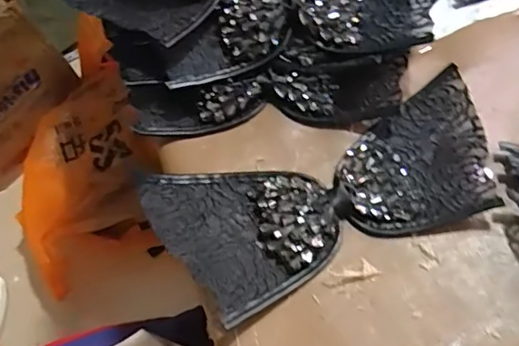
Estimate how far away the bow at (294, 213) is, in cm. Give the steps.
Edge pixels: (167, 250), (486, 137)
Physical span ≈ 19.6 cm
Span in pixels = √((486 − 167)² + (250 − 137)²) = 338 px
Focal length ≈ 540 px
Depth = focal length × physical span / span in pixels = 540 × 19.6 / 338 = 31.3 cm
